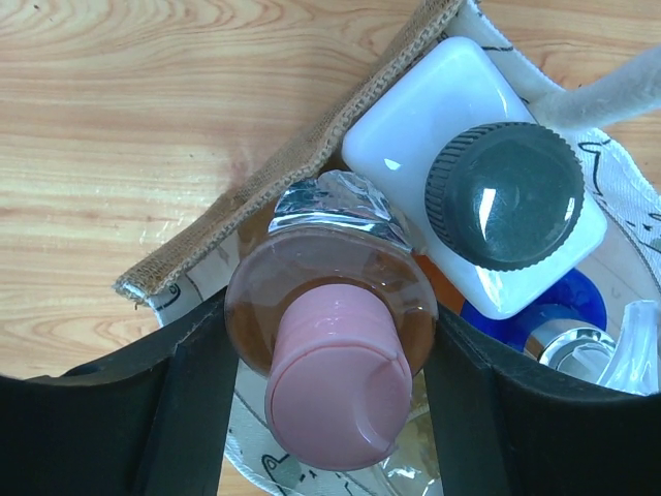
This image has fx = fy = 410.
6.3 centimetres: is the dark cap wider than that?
Nope

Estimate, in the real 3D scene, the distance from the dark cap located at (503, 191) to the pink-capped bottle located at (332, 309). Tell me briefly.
They're about 4.7 centimetres apart.

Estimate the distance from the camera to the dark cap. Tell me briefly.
Somewhere near 9.1 centimetres.

